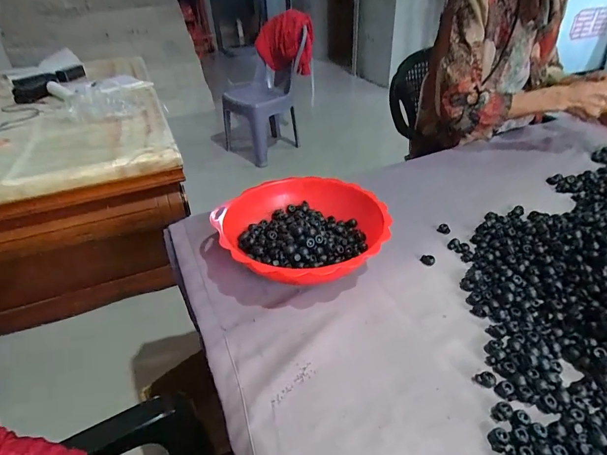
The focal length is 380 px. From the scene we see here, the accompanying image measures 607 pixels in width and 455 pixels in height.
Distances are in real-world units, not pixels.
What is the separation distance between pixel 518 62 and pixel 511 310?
782 millimetres

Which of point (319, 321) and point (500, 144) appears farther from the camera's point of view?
point (500, 144)

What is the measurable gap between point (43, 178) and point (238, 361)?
86.8 centimetres

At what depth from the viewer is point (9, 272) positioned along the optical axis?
3.575ft

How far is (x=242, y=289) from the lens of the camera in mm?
533

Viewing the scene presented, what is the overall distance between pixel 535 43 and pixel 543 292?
78.0 cm

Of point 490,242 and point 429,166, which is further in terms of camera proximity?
point 429,166

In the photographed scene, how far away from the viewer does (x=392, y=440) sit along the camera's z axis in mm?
358

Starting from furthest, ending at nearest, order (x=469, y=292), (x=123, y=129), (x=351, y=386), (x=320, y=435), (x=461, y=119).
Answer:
1. (x=123, y=129)
2. (x=461, y=119)
3. (x=469, y=292)
4. (x=351, y=386)
5. (x=320, y=435)

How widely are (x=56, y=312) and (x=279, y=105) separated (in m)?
1.463

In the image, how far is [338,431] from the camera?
14.32 inches

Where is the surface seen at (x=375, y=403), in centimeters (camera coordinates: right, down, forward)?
(7.4, 18.0, 38.5)

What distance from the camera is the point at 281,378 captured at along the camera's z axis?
406 millimetres

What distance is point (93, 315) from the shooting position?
4.126 feet

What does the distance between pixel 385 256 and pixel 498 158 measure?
486 mm

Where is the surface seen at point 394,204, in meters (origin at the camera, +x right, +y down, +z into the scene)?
(0.217, -0.055, 0.891)

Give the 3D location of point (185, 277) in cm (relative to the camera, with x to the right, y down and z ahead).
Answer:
(-17.5, 7.4, 55.8)

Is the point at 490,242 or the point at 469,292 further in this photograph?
the point at 490,242

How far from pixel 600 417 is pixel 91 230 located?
1164mm

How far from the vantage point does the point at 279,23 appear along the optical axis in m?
1.941

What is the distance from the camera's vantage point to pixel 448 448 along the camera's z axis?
350 millimetres

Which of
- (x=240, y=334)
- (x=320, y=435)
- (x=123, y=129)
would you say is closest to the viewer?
(x=320, y=435)

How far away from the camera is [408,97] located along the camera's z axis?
1171 mm
